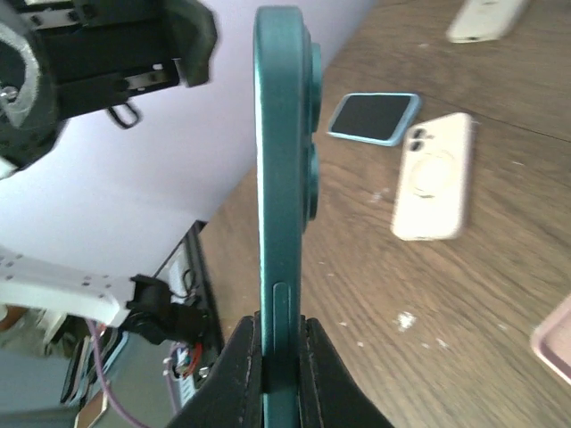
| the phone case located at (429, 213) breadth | 7.9 centimetres |
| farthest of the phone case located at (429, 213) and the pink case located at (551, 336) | the phone case |
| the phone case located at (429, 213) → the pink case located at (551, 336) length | 15.2 centimetres |
